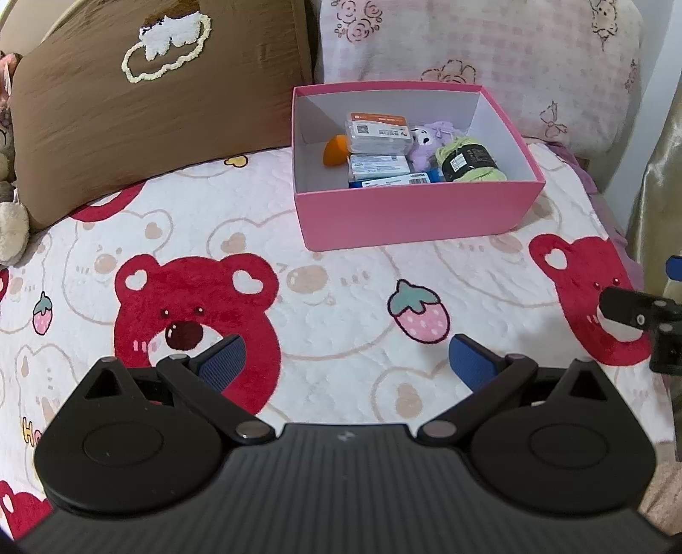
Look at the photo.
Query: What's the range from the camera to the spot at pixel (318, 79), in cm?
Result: 43.3 cm
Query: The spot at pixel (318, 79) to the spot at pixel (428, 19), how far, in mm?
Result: 192 mm
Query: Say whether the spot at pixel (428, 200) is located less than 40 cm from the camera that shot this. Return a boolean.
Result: true
